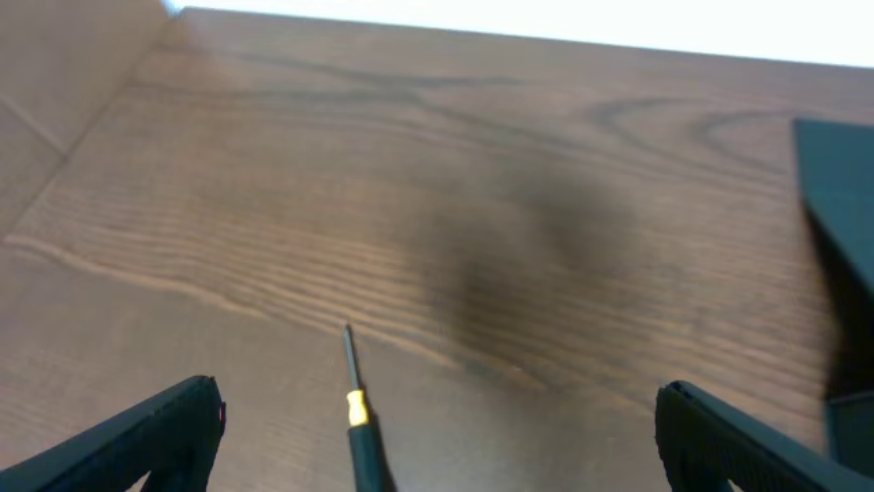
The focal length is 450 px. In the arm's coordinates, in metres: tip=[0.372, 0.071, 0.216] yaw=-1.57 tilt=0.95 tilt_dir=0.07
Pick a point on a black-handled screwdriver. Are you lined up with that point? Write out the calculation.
Black-handled screwdriver: at (374, 455)
Where the gripper would land, going straight down: (469, 457)
Error right in the image ≈ -0.060 m
Error up in the image ≈ 0.000 m
Image right, in the arm's axes = (cos(yaw), sin(yaw)) = (cos(-1.57), sin(-1.57)) = (0.001, -1.000)
Image up, in the arm's axes = (-sin(yaw), cos(yaw)) = (1.000, 0.001)
Move = error right · image right + error up · image up = -0.060 · (0.001, -1.000) + 0.000 · (1.000, 0.001) = (0.000, 0.060) m
New position = tip + move = (0.372, 0.071) + (0.000, 0.060) = (0.372, 0.131) m
Length of the move = √(0.000² + 0.060²) = 0.060 m
Lined up (within 0.02 m)? 0.060 ≥ 0.02, so no
